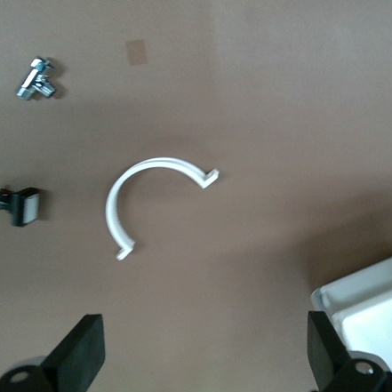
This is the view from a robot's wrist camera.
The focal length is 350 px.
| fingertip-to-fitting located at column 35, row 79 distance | 42 cm |
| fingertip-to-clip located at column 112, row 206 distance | 37 cm |
